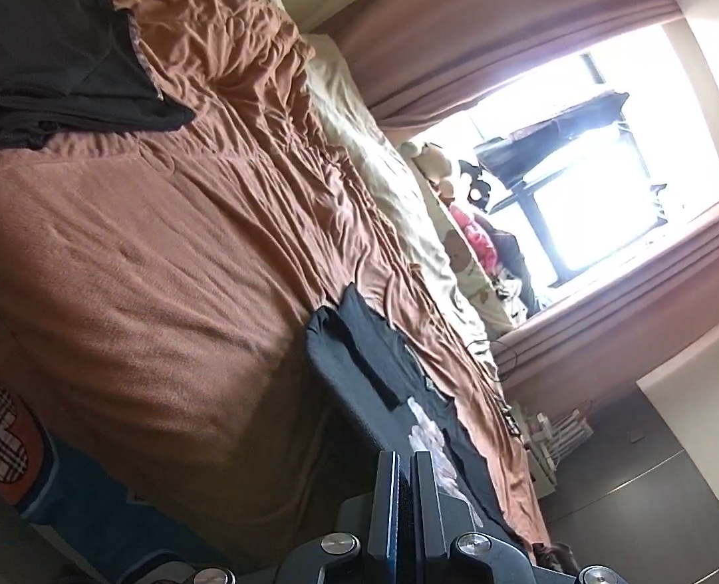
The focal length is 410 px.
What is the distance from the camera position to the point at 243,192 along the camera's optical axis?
0.55 meters

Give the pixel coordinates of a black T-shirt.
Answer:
(362, 363)

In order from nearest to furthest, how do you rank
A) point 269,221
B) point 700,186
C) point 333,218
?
point 269,221 < point 333,218 < point 700,186

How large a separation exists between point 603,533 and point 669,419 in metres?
0.73

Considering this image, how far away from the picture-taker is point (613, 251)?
255.9cm

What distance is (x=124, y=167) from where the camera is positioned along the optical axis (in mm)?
326

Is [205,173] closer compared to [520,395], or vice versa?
[205,173]

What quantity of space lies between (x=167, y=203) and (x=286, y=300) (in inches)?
6.80

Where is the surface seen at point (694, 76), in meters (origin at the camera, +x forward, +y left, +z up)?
(1.387, -1.670, 1.243)

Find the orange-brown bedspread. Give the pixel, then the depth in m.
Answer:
(152, 267), 0.294 m

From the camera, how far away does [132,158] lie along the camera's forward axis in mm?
347

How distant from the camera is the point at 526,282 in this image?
7.083 ft

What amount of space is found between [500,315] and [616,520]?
1.19m

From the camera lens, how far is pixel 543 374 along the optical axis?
6.340 ft

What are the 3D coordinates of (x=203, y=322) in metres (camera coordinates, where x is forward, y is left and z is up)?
(0.309, 0.124, -0.021)

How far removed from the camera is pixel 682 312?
5.684 ft

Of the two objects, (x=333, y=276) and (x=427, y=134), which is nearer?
(x=333, y=276)

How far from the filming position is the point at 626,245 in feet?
8.23

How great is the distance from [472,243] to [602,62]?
5.028ft
